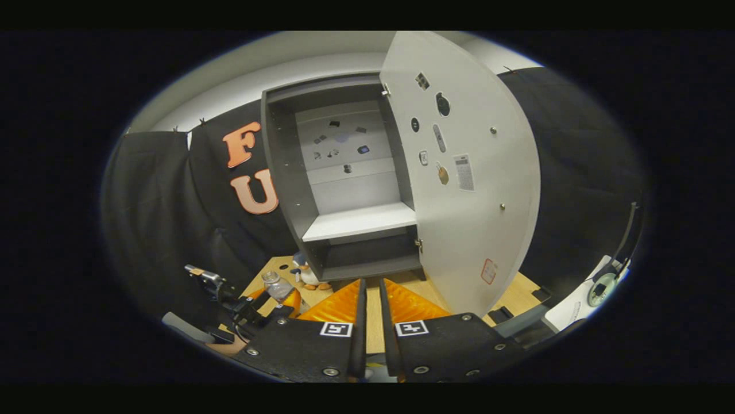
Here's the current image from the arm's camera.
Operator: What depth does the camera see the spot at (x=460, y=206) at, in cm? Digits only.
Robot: 26.1
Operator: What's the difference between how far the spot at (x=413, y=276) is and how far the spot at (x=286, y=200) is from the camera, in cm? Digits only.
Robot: 21.4
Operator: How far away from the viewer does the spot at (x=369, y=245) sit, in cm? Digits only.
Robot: 84.7
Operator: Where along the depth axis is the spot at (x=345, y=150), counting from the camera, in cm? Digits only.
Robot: 77.9
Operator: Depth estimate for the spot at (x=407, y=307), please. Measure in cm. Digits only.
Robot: 9.6
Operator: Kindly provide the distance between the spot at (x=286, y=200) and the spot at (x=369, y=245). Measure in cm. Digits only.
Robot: 49.8
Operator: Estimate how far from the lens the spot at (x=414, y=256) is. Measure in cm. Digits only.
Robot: 68.5
